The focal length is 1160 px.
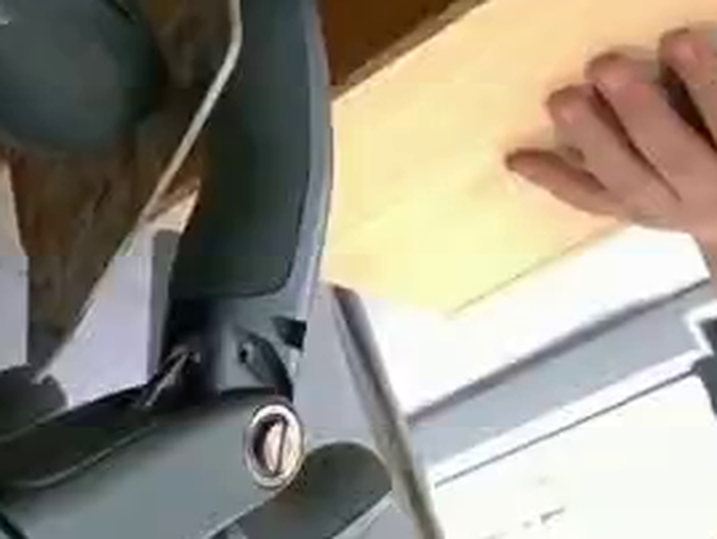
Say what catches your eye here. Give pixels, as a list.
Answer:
- card (193, 36)

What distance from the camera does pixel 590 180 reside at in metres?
0.541

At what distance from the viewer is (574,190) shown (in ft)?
1.787

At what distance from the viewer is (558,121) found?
0.508 m

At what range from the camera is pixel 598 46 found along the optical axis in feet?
1.549
